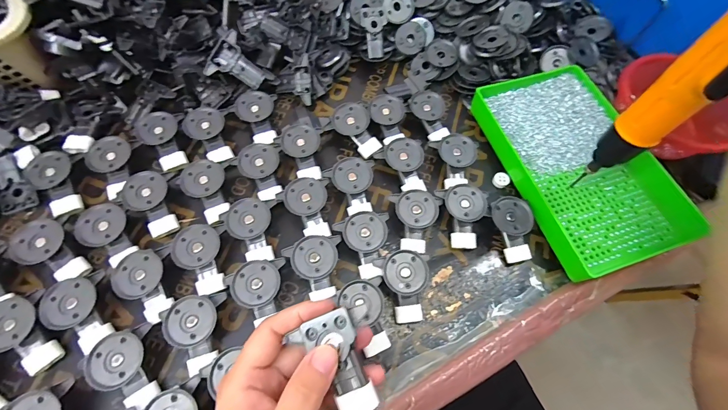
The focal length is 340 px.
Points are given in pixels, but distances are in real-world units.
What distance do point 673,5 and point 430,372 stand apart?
1.766 ft

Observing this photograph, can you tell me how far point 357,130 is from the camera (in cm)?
39.8

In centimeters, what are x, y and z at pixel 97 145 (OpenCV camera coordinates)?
(-29.0, -6.5, 36.9)

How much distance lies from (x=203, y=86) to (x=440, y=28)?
0.322 m

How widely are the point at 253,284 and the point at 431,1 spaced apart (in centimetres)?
41.8

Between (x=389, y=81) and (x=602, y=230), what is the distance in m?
0.313

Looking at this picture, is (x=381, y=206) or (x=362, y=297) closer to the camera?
(x=362, y=297)

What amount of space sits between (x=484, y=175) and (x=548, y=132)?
0.096 m

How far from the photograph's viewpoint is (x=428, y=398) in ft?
0.994

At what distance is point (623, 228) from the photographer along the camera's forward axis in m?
0.368

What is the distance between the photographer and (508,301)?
0.348 meters

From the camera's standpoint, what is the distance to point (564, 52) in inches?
17.84

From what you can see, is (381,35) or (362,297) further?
(381,35)

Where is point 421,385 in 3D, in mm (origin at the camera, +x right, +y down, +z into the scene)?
(52, 163, 306)

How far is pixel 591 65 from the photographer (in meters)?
0.454

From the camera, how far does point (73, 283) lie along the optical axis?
0.306 meters

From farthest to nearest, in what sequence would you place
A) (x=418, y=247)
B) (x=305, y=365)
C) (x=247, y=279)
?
(x=418, y=247) → (x=247, y=279) → (x=305, y=365)

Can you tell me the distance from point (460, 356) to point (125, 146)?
1.352 feet

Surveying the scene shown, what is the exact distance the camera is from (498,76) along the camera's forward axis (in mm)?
435

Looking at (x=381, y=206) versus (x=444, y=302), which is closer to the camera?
(x=444, y=302)

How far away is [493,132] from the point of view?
15.77 inches

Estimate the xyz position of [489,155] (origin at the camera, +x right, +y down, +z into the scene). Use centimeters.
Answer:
(15.4, -6.0, 41.4)

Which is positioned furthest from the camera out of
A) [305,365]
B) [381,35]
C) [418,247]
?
[381,35]
